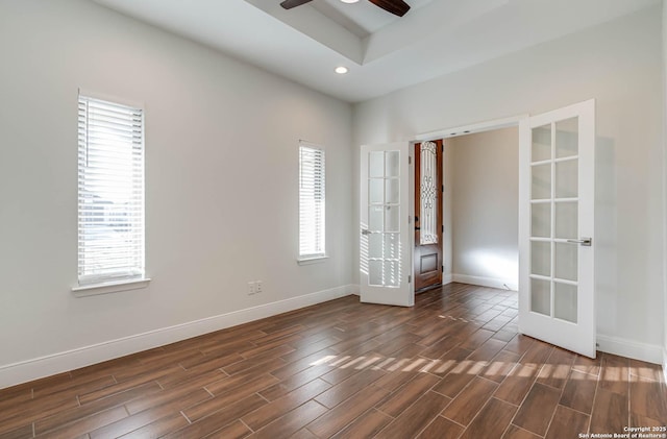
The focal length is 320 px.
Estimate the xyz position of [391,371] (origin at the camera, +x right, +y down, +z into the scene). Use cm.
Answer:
(45, 118, 246)

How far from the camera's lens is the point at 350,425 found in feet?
5.96

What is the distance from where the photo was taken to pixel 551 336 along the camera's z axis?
117 inches

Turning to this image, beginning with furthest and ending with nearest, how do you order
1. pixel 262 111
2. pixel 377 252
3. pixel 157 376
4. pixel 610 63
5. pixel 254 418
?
pixel 377 252 > pixel 262 111 > pixel 610 63 > pixel 157 376 > pixel 254 418

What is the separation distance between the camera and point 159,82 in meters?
2.97

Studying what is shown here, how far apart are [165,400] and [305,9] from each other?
11.3 ft

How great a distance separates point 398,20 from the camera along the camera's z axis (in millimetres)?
3305

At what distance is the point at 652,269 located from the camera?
8.68ft

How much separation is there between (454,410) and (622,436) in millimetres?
861

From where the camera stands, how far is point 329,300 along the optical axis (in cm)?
458

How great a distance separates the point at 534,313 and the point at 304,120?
137 inches

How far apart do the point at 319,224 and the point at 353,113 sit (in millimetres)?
1885

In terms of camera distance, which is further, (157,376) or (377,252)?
(377,252)

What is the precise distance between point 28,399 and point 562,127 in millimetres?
4713

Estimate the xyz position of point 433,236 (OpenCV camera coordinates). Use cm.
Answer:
(171, 29, 545)

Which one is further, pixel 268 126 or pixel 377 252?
pixel 377 252

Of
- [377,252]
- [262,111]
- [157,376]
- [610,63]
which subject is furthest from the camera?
[377,252]

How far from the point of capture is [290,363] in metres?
2.61

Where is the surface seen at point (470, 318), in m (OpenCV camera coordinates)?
(1.62, 1.17, 3.75)

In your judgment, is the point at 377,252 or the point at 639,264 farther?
the point at 377,252

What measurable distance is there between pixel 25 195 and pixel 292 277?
2.67 meters

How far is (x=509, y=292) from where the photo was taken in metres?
5.02

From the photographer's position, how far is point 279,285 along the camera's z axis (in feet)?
13.1
